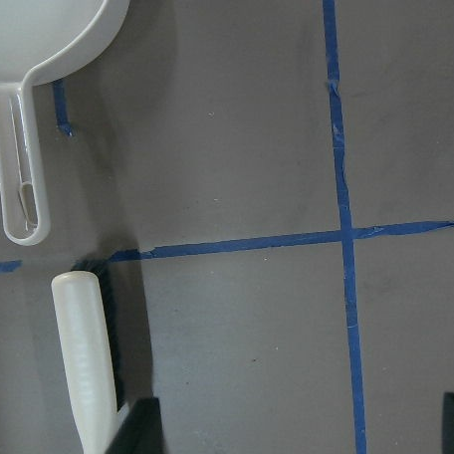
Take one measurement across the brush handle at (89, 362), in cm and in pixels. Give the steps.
Physical span ≈ 3.7 cm
Edge pixels: (65, 366), (111, 359)
Span in the image = √((111 - 65)² + (366 - 359)²) = 47 px
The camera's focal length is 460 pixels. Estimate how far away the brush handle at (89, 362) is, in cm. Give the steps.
Depth = focal length · physical span / span in the image = 460 · 3.7 / 47 = 36.2 cm
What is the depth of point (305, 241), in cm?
41.3
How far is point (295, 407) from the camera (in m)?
0.432
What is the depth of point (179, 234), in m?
0.418
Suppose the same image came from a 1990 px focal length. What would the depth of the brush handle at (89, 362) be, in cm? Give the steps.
Depth = focal length · physical span / span in the image = 1990 · 3.7 / 47 = 156.7 cm
